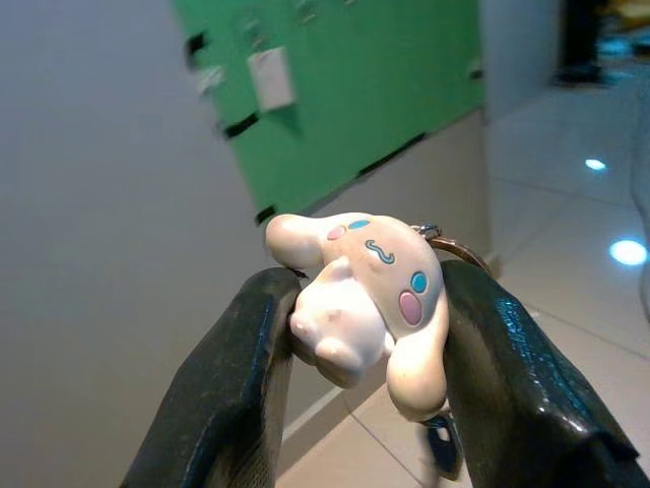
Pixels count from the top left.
- What's the minimum gripper opening that fits around the white tag at x=267, y=65?
Options: 28 mm | 107 mm | 54 mm
- 54 mm
